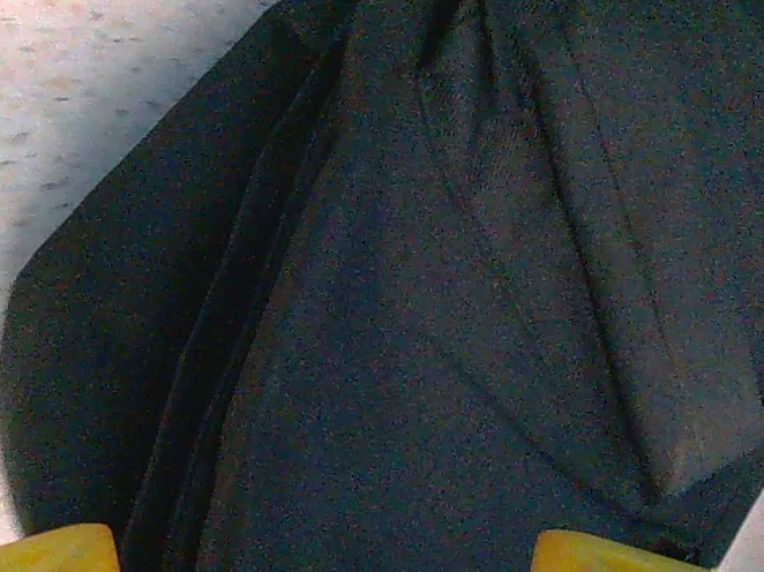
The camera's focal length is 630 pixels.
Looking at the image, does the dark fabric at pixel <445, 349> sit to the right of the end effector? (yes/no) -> yes
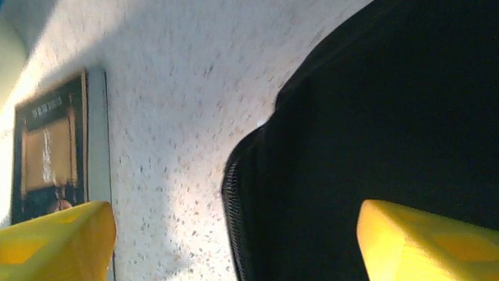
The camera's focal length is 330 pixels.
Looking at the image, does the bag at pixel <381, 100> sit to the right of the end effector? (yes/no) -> yes
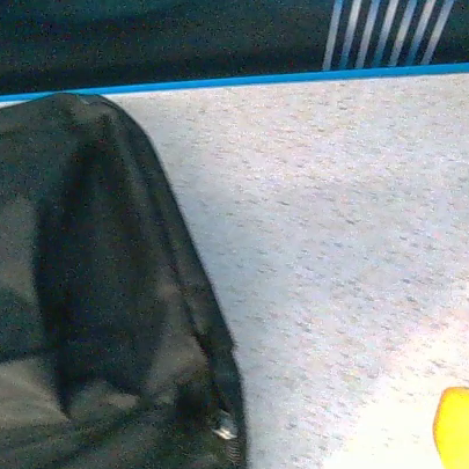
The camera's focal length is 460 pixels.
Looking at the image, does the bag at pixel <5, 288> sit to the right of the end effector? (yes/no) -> no
